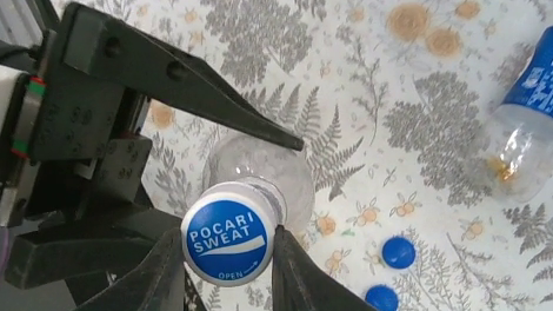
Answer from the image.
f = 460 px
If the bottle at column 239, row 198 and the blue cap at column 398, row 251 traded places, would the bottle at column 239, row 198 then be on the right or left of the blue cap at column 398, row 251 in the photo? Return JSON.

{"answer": "right"}

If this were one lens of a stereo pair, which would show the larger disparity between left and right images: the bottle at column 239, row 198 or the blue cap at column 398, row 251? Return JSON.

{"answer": "the bottle"}

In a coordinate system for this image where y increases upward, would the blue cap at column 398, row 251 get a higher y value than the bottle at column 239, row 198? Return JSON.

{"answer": "no"}

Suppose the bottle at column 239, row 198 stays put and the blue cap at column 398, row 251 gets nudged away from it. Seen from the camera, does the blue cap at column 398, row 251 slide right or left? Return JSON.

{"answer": "right"}

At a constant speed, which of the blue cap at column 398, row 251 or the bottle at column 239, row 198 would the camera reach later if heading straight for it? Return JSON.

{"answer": "the blue cap"}

